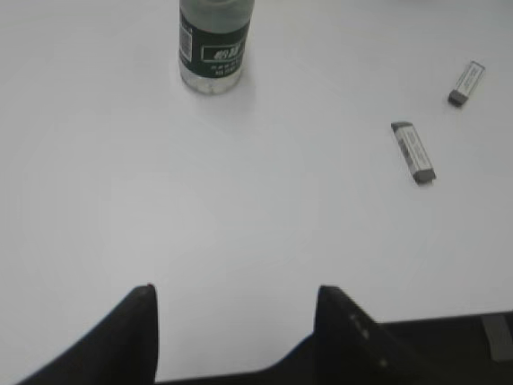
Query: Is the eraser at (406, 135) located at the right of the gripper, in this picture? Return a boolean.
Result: True
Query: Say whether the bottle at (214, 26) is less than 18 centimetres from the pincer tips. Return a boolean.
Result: False
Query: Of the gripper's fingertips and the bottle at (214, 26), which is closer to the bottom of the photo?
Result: The gripper's fingertips.
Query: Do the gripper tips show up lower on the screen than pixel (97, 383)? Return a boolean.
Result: False.
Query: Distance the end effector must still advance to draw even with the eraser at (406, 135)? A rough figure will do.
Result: 30 centimetres.
